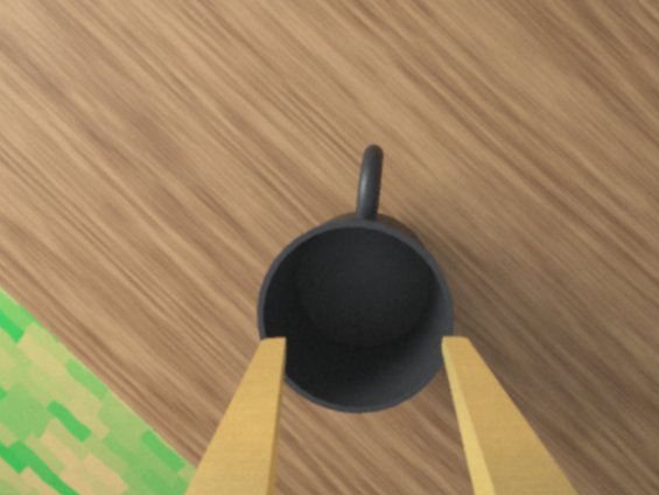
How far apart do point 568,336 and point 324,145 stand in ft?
0.630

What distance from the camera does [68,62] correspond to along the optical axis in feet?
1.032

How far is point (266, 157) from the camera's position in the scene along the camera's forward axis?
0.307 m

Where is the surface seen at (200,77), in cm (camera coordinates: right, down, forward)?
(-8.2, -10.7, 30.6)

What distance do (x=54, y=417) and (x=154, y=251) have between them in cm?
93.9

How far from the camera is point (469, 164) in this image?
0.960ft

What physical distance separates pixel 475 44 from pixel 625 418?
247 millimetres

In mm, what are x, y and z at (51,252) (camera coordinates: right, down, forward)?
(-189, 4, 332)

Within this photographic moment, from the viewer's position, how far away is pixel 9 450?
107.0cm

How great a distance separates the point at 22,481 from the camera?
107.6 cm

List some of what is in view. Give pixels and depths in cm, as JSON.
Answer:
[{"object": "mug", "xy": [357, 306], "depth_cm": 30.7}]

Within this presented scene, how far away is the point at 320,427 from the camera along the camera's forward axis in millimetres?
324

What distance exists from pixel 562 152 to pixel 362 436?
21.9 cm

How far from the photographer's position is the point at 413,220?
0.986 feet

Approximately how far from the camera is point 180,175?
1.032ft
